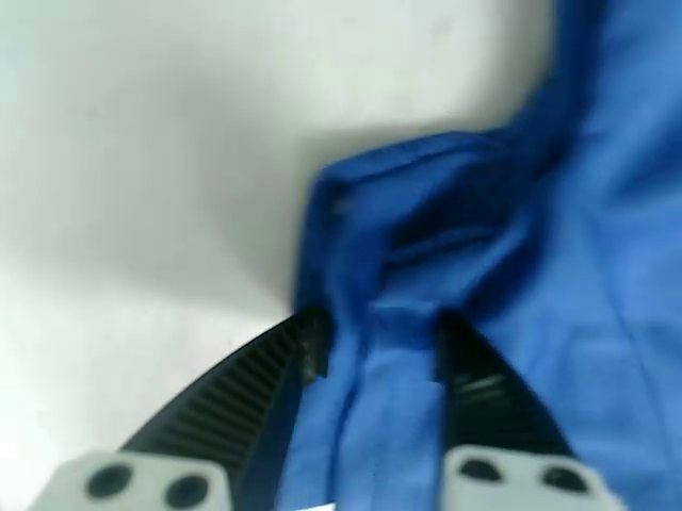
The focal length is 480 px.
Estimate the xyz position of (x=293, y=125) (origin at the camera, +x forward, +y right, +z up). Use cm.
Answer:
(10.9, -1.4, 3.0)

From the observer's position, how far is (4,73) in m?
0.10

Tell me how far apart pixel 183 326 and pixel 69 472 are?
0.06m

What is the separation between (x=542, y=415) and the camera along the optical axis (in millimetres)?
90

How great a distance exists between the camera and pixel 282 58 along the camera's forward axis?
10.3 cm

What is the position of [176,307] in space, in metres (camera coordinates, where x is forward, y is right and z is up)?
(0.131, -0.048, -0.014)

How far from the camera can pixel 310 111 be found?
108 mm

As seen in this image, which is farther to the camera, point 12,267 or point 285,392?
point 12,267

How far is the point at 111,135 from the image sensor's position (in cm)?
10.9

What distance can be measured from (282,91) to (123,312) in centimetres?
7.5

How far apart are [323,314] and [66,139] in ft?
0.24

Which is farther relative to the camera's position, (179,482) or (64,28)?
(64,28)

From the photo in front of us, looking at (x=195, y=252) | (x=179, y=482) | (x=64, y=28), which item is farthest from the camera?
(x=195, y=252)

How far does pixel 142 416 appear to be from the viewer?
0.15 metres

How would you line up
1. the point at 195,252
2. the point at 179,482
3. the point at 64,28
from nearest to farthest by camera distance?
the point at 179,482 < the point at 64,28 < the point at 195,252

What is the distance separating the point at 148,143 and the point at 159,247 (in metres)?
0.03

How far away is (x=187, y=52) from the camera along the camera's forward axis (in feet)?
0.33

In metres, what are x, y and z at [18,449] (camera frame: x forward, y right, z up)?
(0.161, -0.113, -0.066)

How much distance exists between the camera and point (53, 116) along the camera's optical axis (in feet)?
0.35

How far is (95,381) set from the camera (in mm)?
145

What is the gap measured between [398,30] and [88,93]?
0.07 metres

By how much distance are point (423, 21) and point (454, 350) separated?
7.2 centimetres
